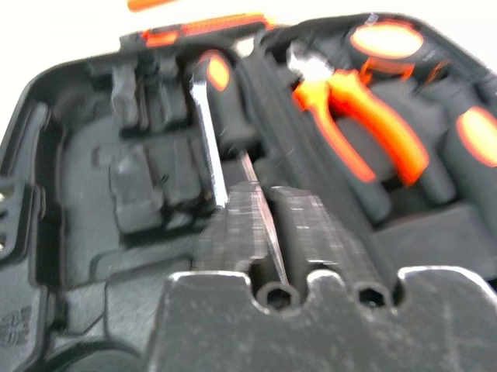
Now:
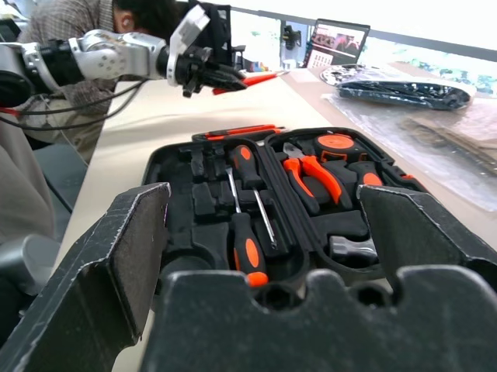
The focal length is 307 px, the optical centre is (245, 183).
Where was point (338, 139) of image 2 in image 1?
[392, 34]
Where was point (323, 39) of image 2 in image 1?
out of view
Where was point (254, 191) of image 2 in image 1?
[243, 161]
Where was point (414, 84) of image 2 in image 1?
out of view
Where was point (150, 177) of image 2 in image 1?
[21, 138]
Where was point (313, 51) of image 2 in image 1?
out of view
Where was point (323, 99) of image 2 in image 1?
out of view
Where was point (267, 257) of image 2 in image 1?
hidden
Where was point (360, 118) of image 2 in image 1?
out of view
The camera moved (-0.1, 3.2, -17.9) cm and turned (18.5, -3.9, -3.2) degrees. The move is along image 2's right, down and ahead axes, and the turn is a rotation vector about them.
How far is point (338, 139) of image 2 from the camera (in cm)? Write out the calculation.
In image 1: (392, 34)
Lens distortion: small
Corrected for the turn = (392, 34) rotated by (-18.5, 3.9, 3.2) degrees = (409, 148)
Disparity in x = 409 - 338 = 71 px
Pixels from centre = 409 - 245 = 164 px
Depth = (focal length * move right - pixels from centre * move ahead) / disparity = (307 * (-0.1) - 164 * (-17.9)) / 71 = (-30.7 - (-2935.6)) / 71 = 2904.9 / 71 = 40.9 cm
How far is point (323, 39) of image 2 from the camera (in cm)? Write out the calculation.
In image 1: out of view, so can't triangulate
Depth by eye ≈ 108.4 cm
